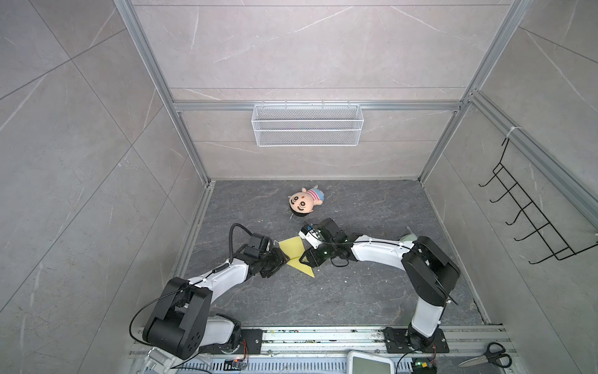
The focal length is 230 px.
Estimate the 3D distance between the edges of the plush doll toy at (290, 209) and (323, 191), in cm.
18.3
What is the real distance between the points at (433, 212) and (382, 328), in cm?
66.5
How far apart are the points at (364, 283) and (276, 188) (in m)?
0.63
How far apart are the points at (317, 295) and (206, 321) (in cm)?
47.4
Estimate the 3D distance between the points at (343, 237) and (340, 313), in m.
0.29
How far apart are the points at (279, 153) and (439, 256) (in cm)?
84.9
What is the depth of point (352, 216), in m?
1.08
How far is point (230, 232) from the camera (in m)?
0.73
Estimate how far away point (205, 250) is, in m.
0.97
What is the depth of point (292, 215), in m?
1.06
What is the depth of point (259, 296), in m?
0.84
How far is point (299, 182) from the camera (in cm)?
123.2
